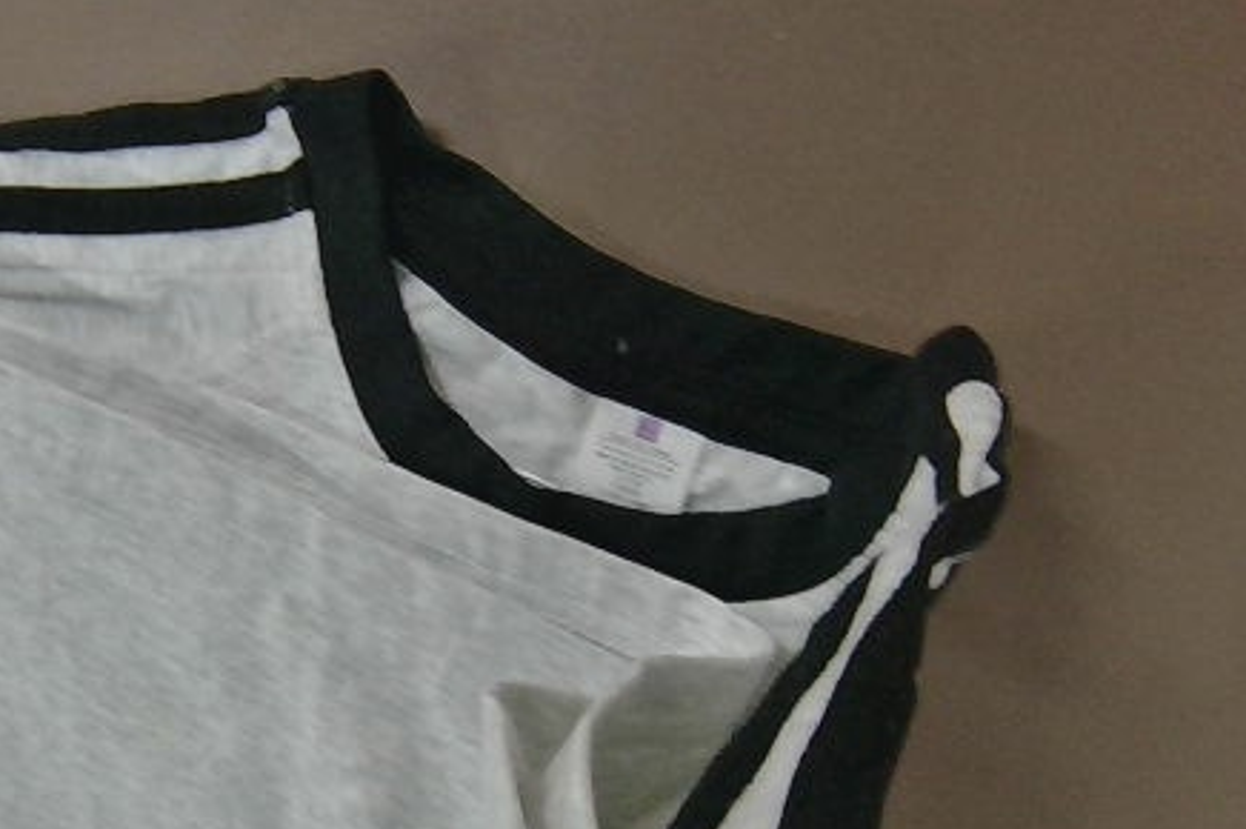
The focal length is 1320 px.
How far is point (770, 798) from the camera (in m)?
0.197
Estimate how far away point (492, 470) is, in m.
0.306
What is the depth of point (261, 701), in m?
0.323
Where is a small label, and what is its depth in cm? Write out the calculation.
Location: (635, 458)
Opposite edges: (581, 442), (690, 478)
Span in the image = √((690 - 581)² + (478 - 442)²) = 115 px
Physical span ≈ 2.6 cm
Distance from the camera = focal length · physical span / span in the image = 1320 · 2.6 / 115 = 29.8 cm
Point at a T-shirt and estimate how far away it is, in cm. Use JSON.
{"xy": [224, 710], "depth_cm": 32.6}
